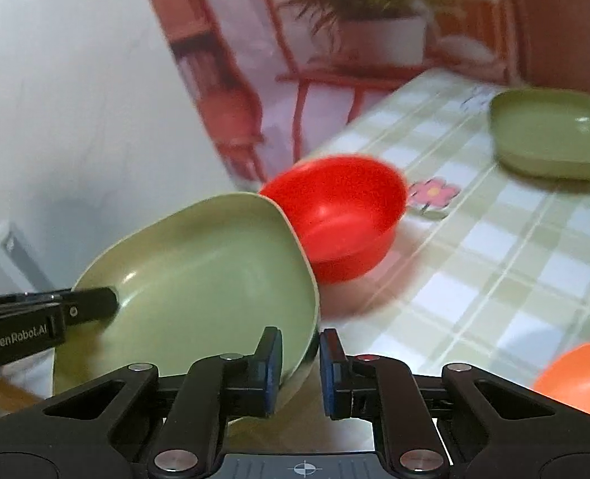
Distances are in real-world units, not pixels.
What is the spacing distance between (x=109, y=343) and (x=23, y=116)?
997mm

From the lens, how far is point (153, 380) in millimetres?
84

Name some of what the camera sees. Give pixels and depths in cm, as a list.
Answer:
- checked tablecloth [542,253]: 27.8 cm
- red bowl [341,210]: 35.4 cm

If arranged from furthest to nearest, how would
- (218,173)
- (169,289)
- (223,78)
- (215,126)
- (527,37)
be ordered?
(218,173)
(215,126)
(223,78)
(527,37)
(169,289)

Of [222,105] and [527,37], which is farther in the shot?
[222,105]

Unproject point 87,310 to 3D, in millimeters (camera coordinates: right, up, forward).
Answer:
(-112, -38, 206)

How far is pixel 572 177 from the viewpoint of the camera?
0.307 m

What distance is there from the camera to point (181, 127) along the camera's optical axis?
106.5cm

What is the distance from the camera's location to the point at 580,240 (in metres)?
0.273

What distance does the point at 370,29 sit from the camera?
583mm

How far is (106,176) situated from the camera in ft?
3.604

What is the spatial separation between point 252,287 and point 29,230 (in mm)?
1138

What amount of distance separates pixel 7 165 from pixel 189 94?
1.795 ft

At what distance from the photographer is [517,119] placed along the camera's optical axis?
0.389 m

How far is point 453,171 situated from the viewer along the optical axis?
0.378 metres

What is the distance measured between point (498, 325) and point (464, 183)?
0.157m

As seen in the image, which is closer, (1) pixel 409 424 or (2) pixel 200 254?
(1) pixel 409 424

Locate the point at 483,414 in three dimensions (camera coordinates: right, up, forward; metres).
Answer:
(0.034, -0.032, 0.066)
